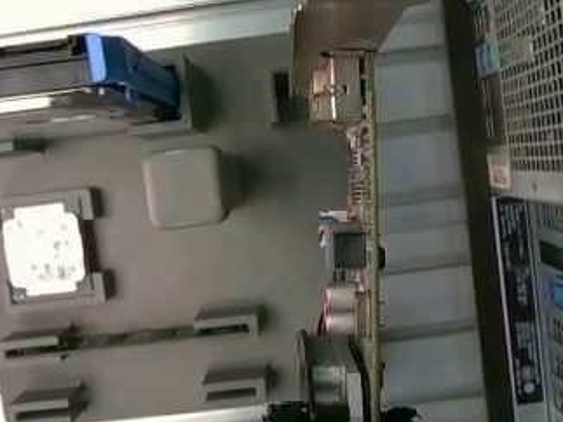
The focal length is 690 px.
> what is distance of the surface at (194, 367) to the camera
Close to 40.1cm.
> The surface at (436, 283) vs the surface at (560, 290): is the first one nearer the camera?
no
> What's the difference between how far the surface at (237, 168) is and how far the surface at (110, 65) is from the camera?
15.8cm.
> Is the surface at (501, 4) further back in the scene than the surface at (408, 183)?
no
> From the surface at (501, 4), how far is the surface at (436, 283)?
Just about 16.0cm.
> What's the spatial distance between the surface at (110, 65) and the surface at (237, 168)?
Roughly 16.3cm in a straight line.
> Measure the straight-line distance from the surface at (408, 183) to the surface at (560, 290).
I'd say 14.0cm.
